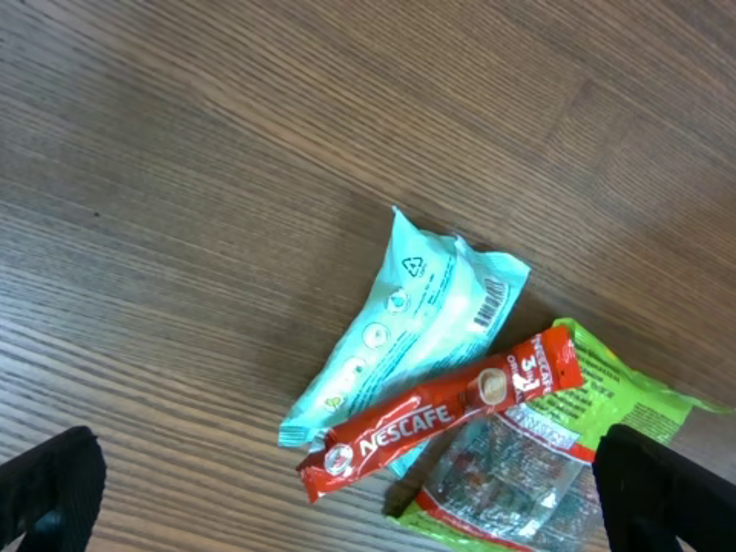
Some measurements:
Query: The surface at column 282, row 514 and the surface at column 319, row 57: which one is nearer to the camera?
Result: the surface at column 319, row 57
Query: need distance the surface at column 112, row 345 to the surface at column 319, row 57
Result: 16.2cm
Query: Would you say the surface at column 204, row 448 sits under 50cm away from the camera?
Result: yes
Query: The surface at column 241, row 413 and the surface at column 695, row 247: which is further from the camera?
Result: the surface at column 695, row 247
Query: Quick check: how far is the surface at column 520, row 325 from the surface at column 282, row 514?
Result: 17.3cm
